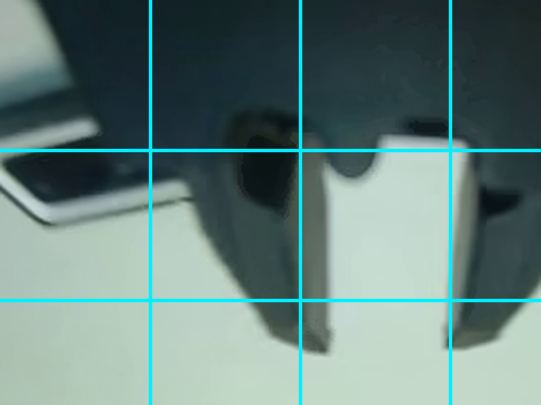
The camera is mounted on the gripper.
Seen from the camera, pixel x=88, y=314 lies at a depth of 38.6 cm.
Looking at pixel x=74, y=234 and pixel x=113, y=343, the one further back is pixel x=113, y=343.
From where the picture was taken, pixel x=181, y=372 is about 43.8 cm away.
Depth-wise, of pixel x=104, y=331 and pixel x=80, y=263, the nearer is pixel x=80, y=263.
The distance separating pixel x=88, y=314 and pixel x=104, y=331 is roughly 2.3 cm.
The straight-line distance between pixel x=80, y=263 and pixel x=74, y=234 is 2.6 cm.
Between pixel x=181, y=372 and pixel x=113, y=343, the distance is 5.6 cm.
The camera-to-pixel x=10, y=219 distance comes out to 32.4 cm.
